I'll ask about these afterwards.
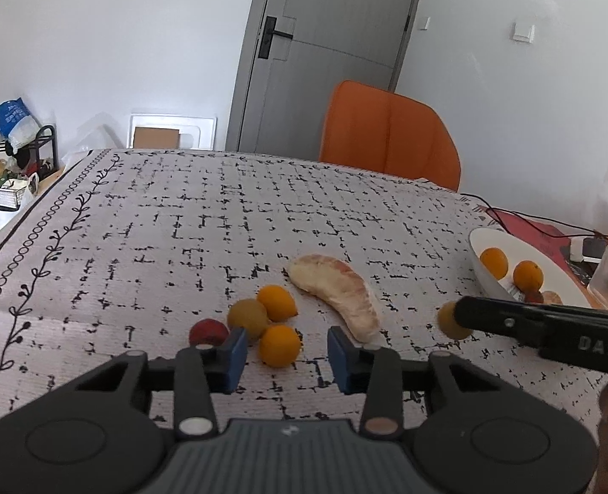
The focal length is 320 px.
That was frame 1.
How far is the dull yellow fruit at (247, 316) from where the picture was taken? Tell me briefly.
The depth is 18.5 centimetres.
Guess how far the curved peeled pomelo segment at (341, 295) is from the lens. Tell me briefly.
Somewhere near 23.5 centimetres.
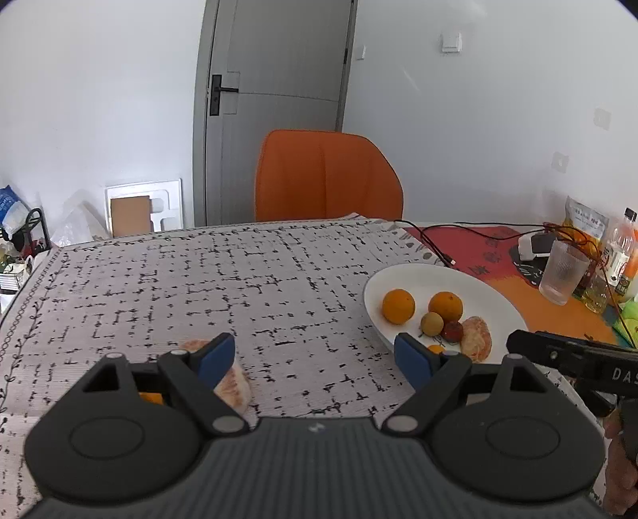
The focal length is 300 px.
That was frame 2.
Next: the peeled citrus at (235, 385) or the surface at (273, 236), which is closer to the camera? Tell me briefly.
The peeled citrus at (235, 385) is in front.
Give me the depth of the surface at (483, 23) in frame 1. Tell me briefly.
Roughly 95.8 centimetres from the viewpoint.
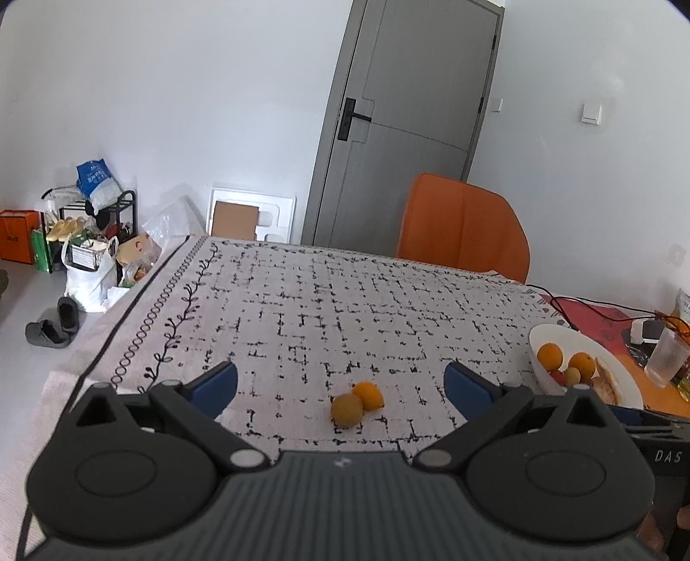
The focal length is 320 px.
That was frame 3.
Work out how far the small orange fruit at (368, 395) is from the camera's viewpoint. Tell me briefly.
I'd say 26.0 centimetres.
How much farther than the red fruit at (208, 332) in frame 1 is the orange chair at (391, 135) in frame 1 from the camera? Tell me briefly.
Just about 67.4 centimetres.
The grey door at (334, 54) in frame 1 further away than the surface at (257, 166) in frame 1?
Yes.
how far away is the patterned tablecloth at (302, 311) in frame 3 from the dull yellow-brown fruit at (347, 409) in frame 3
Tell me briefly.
Somewhere around 16.1 centimetres.
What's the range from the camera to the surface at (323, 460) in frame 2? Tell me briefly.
About 4.9 centimetres.
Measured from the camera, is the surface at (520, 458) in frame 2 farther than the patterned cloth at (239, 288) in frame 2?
No.
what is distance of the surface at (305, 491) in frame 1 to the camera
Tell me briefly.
Roughly 4.1 centimetres from the viewpoint.
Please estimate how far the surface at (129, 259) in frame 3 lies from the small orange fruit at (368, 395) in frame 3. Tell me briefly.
About 159.9 centimetres apart.
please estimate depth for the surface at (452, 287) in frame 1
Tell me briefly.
I'd estimate 30.2 centimetres.
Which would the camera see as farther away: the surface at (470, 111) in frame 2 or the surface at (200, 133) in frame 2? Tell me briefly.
The surface at (200, 133) in frame 2 is the farther one.
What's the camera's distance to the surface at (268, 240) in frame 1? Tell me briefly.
It's roughly 28.7 centimetres from the lens.
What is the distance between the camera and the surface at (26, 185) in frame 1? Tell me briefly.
Maybe 103.2 centimetres.
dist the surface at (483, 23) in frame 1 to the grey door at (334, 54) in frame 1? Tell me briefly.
Approximately 81.8 centimetres.
